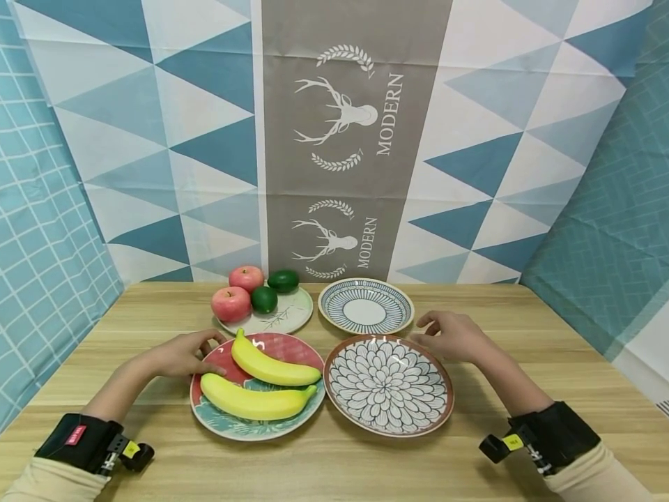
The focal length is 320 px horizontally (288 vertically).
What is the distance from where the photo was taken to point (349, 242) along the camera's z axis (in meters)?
0.765

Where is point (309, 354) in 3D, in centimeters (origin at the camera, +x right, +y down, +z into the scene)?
(-4.5, 20.4, 57.6)

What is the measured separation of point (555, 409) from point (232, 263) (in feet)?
2.146

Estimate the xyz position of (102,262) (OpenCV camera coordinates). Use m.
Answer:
(-0.501, 0.028, 0.670)

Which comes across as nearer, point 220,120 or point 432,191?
point 220,120

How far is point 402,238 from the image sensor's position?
766 millimetres

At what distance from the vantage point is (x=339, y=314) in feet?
2.313

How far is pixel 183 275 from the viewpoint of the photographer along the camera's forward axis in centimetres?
77.7

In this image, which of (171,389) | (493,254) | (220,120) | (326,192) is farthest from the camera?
(493,254)

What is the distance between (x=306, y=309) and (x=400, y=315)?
0.202 metres

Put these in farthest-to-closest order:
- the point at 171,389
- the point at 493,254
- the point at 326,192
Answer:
1. the point at 493,254
2. the point at 326,192
3. the point at 171,389

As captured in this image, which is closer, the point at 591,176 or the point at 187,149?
the point at 187,149

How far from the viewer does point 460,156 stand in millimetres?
654

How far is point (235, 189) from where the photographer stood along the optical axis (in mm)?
656

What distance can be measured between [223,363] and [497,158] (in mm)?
671

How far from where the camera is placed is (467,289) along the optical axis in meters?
0.829

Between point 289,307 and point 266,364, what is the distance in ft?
0.625

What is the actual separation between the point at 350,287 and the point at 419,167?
1.058 ft

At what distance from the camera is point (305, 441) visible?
0.457 m

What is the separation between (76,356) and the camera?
22.17 inches

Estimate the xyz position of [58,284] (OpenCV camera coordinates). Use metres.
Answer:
(-0.499, 0.067, 0.556)

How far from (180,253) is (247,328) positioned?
264mm

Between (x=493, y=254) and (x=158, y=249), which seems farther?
(x=493, y=254)
